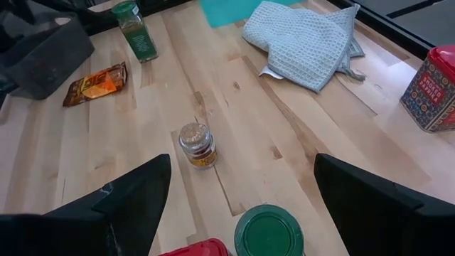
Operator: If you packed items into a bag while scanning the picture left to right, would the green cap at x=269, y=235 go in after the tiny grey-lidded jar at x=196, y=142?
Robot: Yes
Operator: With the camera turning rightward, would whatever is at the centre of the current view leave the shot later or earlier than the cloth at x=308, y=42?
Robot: Earlier
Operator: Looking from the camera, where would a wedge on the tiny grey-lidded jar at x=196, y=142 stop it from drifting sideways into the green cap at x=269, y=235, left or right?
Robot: Right
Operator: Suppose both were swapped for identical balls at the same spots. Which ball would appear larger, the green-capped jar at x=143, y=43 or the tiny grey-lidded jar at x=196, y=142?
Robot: The tiny grey-lidded jar
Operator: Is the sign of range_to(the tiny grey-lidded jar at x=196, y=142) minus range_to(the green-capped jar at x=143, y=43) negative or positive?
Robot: Negative
